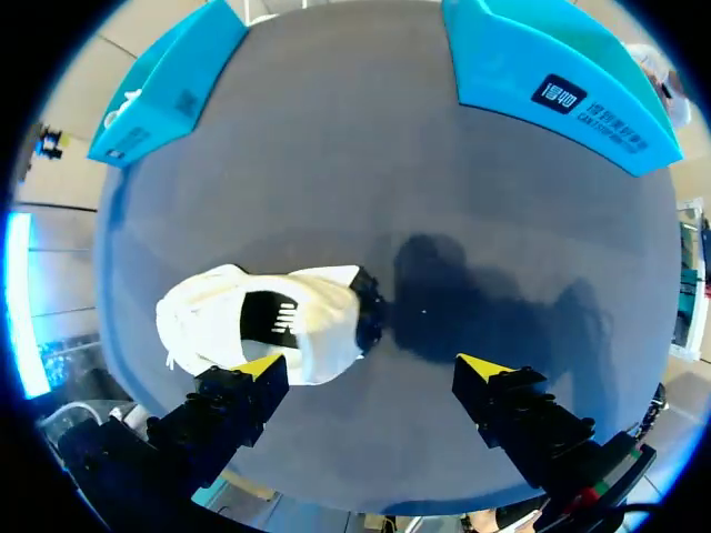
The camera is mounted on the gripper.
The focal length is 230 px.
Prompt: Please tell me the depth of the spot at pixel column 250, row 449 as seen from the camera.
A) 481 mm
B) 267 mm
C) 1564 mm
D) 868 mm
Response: B)

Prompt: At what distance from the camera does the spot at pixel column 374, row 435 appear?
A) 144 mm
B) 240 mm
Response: B)

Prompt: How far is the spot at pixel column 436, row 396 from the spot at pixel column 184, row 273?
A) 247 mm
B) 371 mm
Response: B)

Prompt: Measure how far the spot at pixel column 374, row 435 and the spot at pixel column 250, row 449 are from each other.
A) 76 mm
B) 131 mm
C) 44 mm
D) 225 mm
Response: D)

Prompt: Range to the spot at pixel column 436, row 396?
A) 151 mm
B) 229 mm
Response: B)

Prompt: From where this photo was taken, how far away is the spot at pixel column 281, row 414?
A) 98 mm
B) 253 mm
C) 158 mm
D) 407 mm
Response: B)

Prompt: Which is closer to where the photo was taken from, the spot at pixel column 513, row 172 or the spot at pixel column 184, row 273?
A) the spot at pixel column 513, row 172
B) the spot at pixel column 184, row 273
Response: A)

